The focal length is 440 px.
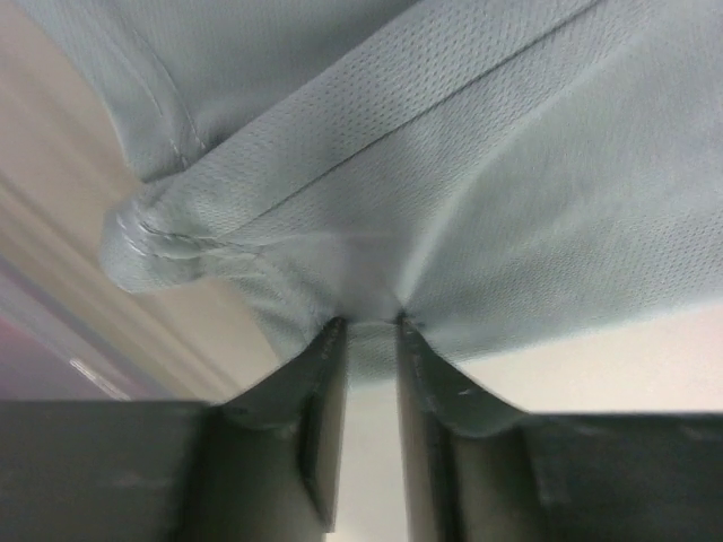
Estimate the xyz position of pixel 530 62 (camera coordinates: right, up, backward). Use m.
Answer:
(0.036, 0.046, -0.095)

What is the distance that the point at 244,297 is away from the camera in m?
0.16

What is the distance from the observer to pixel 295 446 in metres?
0.06

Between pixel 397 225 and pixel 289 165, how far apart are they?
33 mm

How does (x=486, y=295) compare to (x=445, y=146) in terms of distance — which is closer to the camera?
(x=445, y=146)

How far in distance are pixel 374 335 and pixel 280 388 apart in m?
0.07

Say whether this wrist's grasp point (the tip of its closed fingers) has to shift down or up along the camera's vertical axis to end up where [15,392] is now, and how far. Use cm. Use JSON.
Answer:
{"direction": "down", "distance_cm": 4.3}

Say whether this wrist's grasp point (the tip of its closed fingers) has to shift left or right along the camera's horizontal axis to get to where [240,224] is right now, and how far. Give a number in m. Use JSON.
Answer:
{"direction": "left", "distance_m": 0.037}

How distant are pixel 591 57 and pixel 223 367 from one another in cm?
16.5

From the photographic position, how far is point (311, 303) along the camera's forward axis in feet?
0.48

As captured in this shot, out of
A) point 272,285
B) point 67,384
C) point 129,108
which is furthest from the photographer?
point 67,384

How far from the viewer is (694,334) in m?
0.13

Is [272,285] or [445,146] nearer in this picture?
[445,146]

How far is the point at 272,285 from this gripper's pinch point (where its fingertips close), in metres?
0.04

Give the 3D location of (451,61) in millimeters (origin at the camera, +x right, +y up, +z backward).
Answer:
(18, 46, -96)

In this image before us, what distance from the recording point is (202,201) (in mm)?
120

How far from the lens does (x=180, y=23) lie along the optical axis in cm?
11.0

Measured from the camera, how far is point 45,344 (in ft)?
0.65

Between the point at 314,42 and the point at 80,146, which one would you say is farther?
the point at 80,146

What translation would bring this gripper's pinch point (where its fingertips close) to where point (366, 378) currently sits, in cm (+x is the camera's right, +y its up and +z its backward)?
(-0.1, -2.1, -1.7)

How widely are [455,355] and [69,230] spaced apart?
0.471ft

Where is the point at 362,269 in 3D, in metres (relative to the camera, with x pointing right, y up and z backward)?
(-0.002, 0.001, -0.135)

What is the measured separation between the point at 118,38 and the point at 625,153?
13.2 centimetres

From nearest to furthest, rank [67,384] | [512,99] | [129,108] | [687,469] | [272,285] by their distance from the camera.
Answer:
[687,469]
[512,99]
[129,108]
[272,285]
[67,384]

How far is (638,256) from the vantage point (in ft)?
0.39

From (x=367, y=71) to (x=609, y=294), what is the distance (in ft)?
0.29

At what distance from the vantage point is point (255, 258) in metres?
0.14
